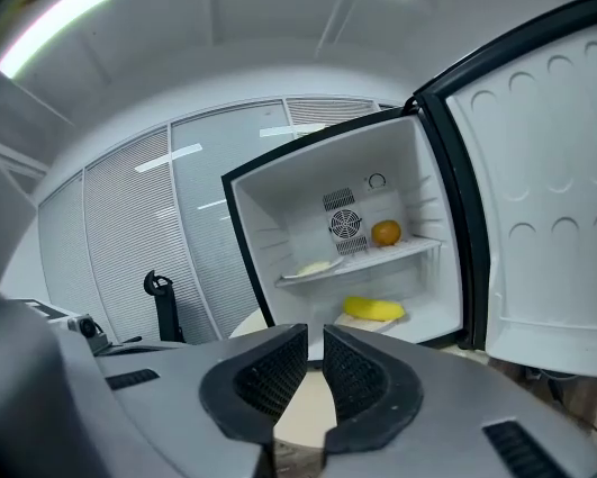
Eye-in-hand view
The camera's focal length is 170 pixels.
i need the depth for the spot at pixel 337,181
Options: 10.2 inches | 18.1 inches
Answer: 18.1 inches
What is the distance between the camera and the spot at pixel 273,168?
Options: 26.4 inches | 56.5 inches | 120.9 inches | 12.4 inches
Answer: 12.4 inches
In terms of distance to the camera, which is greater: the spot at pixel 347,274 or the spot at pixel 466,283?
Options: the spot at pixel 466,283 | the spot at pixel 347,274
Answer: the spot at pixel 347,274
